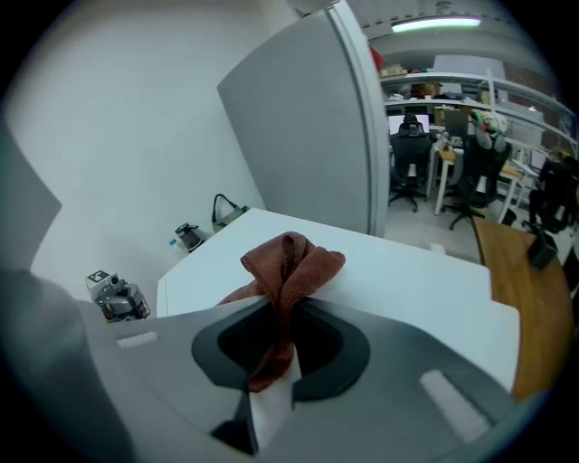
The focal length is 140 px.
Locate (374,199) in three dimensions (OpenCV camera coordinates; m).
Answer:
(0.278, -0.094, 0.389)

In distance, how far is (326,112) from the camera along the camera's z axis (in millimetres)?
307

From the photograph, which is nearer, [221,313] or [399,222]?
[221,313]

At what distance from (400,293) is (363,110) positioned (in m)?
0.40

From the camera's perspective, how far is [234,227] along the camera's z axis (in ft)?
1.00

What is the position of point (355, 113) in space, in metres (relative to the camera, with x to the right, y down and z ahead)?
(0.177, -0.300, 0.271)

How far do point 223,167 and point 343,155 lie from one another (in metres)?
0.57

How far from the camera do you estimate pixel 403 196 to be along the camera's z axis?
5.688 ft

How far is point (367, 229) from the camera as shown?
47.4cm

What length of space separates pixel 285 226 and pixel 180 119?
0.72 meters

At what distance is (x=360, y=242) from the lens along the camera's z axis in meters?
0.15

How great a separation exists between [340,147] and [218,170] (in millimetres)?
572

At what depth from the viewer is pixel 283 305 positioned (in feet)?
0.30

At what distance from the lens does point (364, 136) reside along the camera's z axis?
29.8 centimetres

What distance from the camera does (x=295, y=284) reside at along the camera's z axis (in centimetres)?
9.4

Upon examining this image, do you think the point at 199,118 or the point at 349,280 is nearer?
the point at 349,280

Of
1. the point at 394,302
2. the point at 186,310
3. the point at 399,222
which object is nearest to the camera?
the point at 394,302
